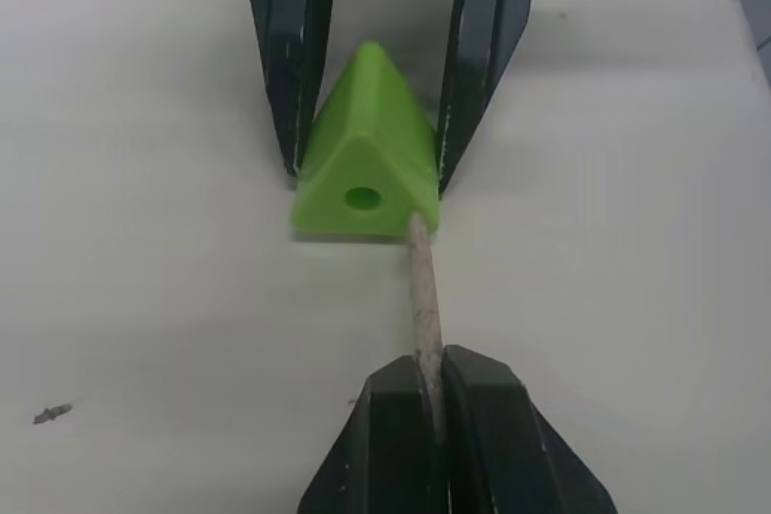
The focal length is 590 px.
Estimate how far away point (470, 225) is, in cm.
13.4
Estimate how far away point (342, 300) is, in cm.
12.3
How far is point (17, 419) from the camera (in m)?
0.113
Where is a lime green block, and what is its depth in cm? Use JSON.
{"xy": [366, 152], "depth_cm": 11.0}
